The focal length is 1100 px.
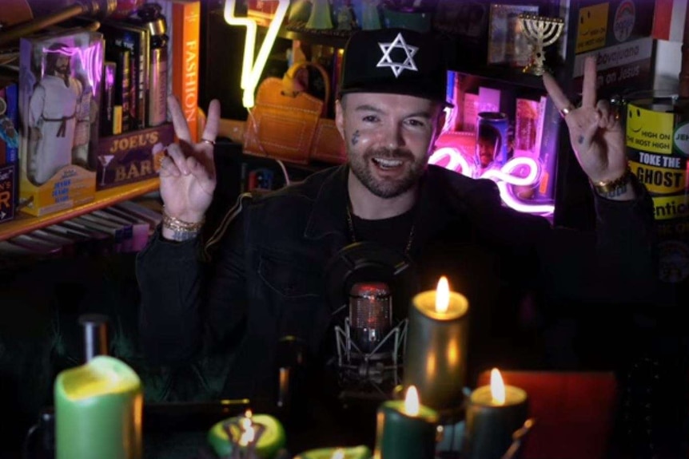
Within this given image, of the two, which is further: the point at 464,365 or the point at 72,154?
the point at 72,154

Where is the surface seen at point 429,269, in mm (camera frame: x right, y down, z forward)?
(179, 84, 2303)

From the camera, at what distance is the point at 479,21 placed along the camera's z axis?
111 inches

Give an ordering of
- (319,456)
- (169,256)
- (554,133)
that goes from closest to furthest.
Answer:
(319,456) < (169,256) < (554,133)

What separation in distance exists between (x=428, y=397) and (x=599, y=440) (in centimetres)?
37

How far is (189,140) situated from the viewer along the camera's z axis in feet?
6.68

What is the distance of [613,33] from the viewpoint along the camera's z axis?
8.91ft

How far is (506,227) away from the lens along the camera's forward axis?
7.85 feet

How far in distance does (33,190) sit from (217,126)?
93cm

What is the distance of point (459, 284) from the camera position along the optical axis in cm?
231

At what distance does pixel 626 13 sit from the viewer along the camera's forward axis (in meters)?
2.75

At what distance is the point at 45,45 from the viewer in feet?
8.90

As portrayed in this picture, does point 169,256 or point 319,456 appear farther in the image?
point 169,256

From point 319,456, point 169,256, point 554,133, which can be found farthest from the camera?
point 554,133

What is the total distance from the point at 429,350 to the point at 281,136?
2.26m

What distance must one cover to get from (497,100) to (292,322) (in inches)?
39.9

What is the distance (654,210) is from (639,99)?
338 millimetres

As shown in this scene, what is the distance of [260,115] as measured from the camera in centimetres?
342

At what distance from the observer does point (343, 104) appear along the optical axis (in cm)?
231

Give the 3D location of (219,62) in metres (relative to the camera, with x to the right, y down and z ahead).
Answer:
(-0.41, -0.54, 3.56)

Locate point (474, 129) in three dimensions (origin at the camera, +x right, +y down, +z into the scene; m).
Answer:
(0.36, -0.27, 3.01)

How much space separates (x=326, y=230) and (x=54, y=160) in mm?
935

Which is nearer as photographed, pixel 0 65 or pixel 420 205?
pixel 420 205
